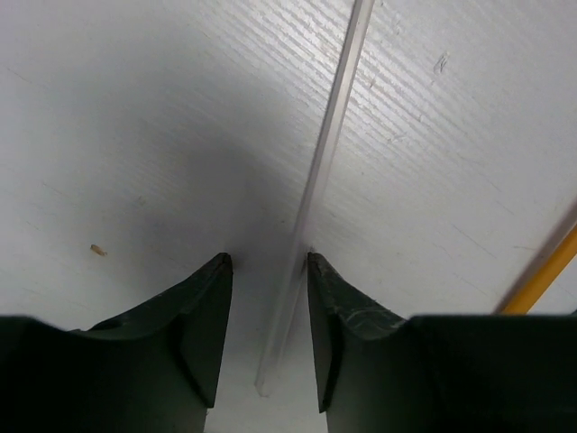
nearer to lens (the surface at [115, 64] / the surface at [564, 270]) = surface at [115, 64]
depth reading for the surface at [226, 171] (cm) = 13.8
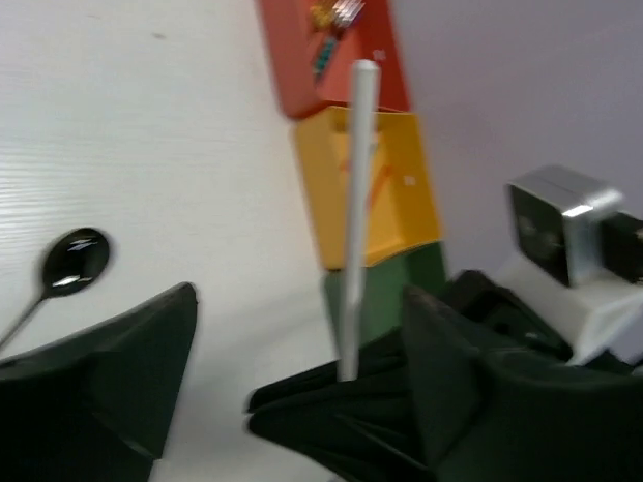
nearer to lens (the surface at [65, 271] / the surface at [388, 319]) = surface at [65, 271]
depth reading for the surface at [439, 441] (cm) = 10.1
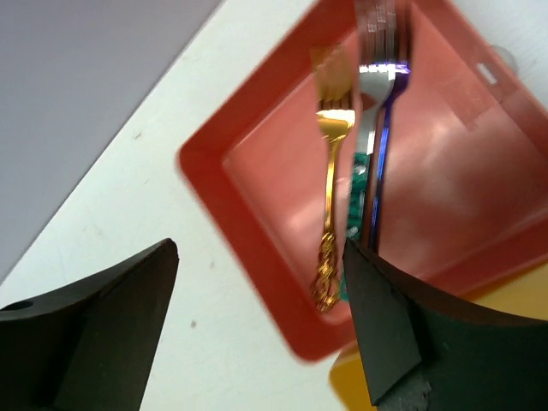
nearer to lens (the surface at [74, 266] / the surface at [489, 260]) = surface at [489, 260]
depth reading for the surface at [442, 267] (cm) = 23.7
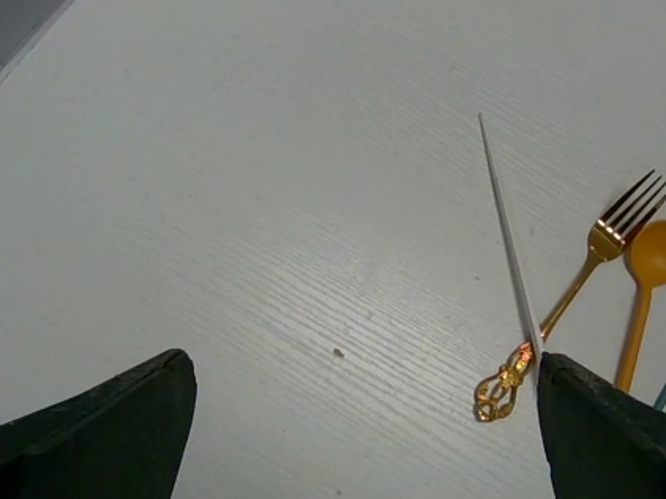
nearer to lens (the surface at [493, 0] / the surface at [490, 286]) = surface at [490, 286]
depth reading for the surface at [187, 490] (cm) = 33.6
